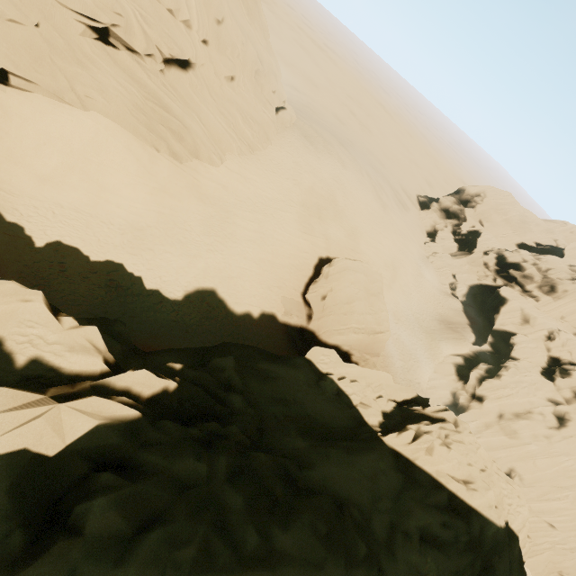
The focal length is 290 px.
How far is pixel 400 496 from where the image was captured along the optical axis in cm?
1128

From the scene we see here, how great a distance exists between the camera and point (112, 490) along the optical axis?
4930 mm

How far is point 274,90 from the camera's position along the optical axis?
1262 inches

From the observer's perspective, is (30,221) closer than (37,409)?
No

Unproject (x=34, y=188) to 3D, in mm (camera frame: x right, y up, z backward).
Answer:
(-15779, 6194, -17938)

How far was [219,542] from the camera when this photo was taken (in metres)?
5.66

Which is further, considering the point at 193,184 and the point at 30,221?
the point at 193,184

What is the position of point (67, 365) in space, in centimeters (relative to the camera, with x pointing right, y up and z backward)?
(-473, -167, -619)

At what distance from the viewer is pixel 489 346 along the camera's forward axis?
130 feet

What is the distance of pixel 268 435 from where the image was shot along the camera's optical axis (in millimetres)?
10359

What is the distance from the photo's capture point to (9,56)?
51.8 feet

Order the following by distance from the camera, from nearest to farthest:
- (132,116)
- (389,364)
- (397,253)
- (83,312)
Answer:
(83,312), (132,116), (389,364), (397,253)

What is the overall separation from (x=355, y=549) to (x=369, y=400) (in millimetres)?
7367

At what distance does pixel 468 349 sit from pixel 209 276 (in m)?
35.8

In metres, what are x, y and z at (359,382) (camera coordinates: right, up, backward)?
(3.96, -5.25, -15.94)

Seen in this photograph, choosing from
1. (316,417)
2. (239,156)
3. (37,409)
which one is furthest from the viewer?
(239,156)

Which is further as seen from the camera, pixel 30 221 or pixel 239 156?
pixel 239 156

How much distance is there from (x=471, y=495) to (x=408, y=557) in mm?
4134

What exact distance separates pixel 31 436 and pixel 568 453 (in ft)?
128

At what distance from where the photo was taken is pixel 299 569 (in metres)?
6.79

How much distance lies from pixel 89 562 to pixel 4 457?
197cm

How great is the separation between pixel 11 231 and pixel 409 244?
51368 mm

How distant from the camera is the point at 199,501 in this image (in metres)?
5.94
